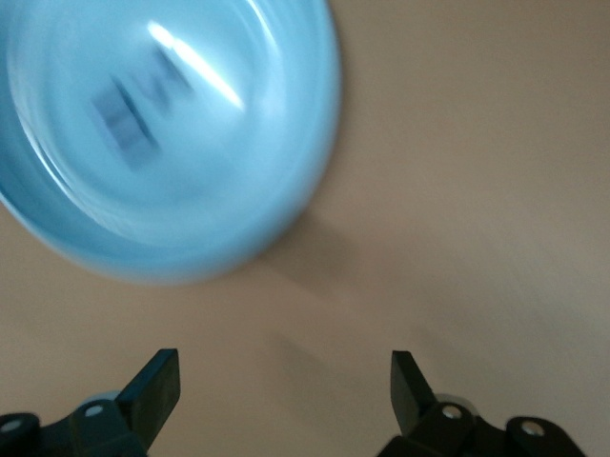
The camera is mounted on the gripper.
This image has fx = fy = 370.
What forward distance along the gripper's axis separates the fingertips from the blue plate seen at (168,128), in cm? -> I'd say 4.9 centimeters.
How far apart sideways are the gripper tips and the blue plate seen at (168,128), and in what direction, in cm? -> I'd say 6.7 centimeters left.
